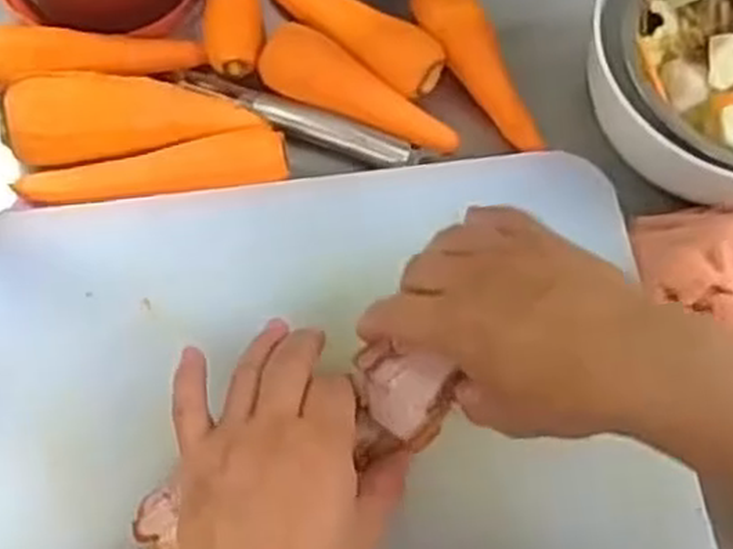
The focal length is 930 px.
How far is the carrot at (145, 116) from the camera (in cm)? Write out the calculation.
Opposite edges: (8, 147), (247, 109)
Actual size: about 14.2 cm
Size in the image = sqrt((247 - 8)^2 + (147 - 109)^2) = 242 px
Depth = focal length * actual size / size in the image = 930 * 14.2 / 242 = 54.6 cm
